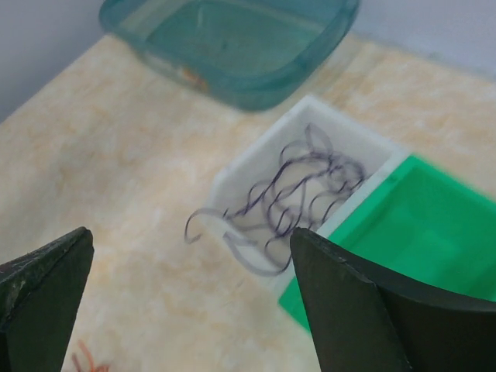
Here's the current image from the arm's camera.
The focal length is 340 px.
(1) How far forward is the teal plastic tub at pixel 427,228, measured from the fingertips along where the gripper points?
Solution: 4.3 inches
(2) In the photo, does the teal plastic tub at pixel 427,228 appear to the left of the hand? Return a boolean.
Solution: false
